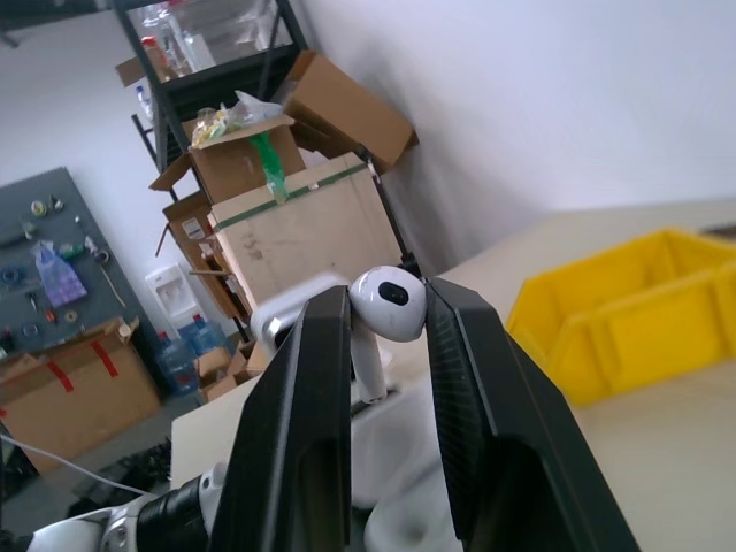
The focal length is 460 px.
Between the surface at (248, 222) and the surface at (634, 303), the greater distance from the camera belongs to the surface at (248, 222).
distance from the surface at (248, 222) to the surface at (552, 409) is roughly 100.9cm
The surface at (634, 303) lies at a distance from the surface at (643, 355) of about 4.7cm.
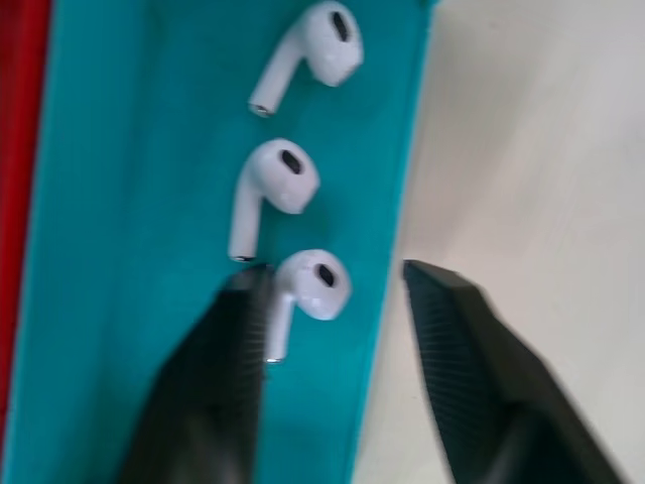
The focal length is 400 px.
Between the surface at (549, 79) and the surface at (326, 56), the greater distance from the camera belongs to the surface at (549, 79).
distance from the surface at (263, 19) to the surface at (475, 348) is roughly 10.5cm
The surface at (222, 161) lies at a distance from the surface at (38, 235) of about 5.2cm.
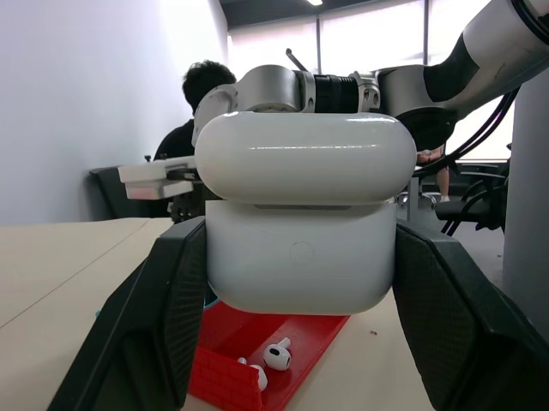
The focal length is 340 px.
Between the surface at (199, 389) and the surface at (341, 141), the greater distance from the camera belongs to the surface at (199, 389).
distance from the surface at (401, 166) to the surface at (343, 177) is roughly 1.3cm
The surface at (341, 141) lies at a distance from the surface at (199, 389) of about 21.2cm.
